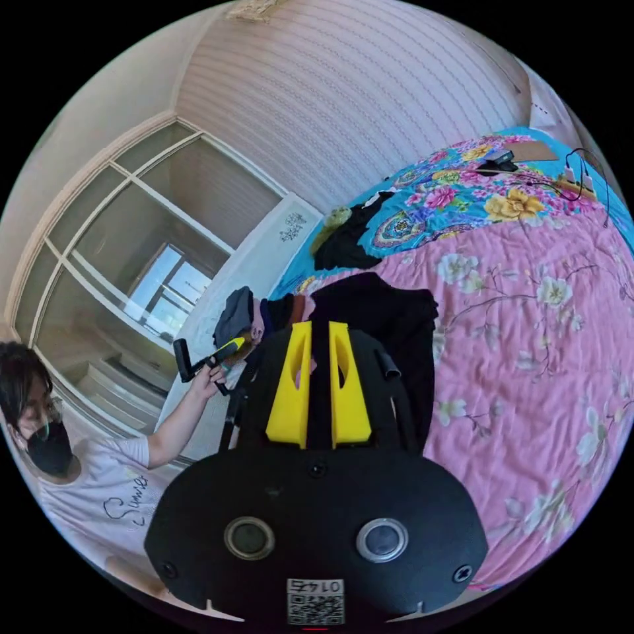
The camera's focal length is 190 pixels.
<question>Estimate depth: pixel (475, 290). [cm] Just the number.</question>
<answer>33.6</answer>
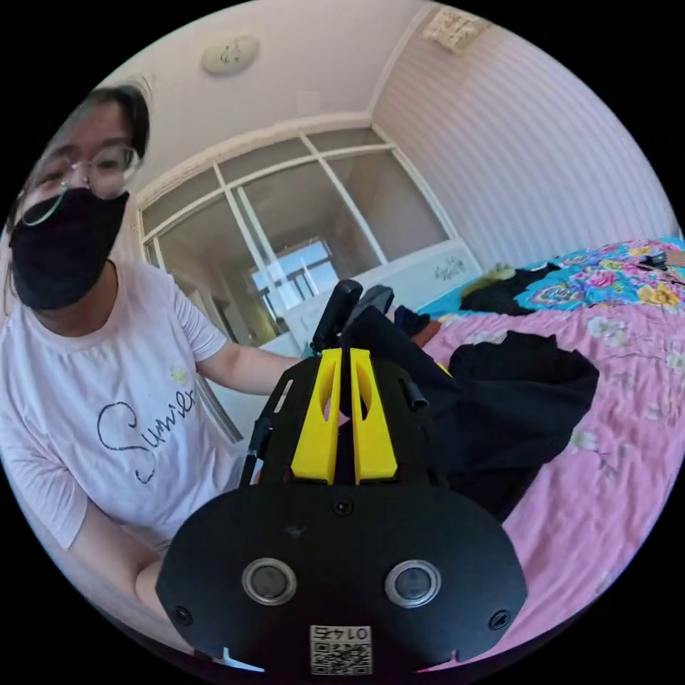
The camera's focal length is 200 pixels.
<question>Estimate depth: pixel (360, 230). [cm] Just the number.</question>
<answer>162.2</answer>
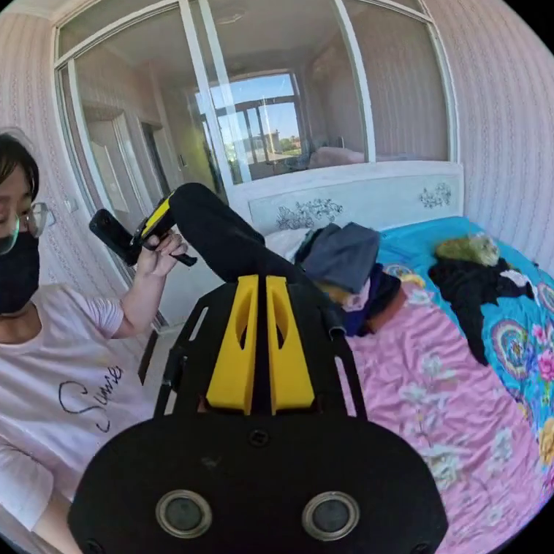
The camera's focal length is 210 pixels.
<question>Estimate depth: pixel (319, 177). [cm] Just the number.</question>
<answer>111.9</answer>
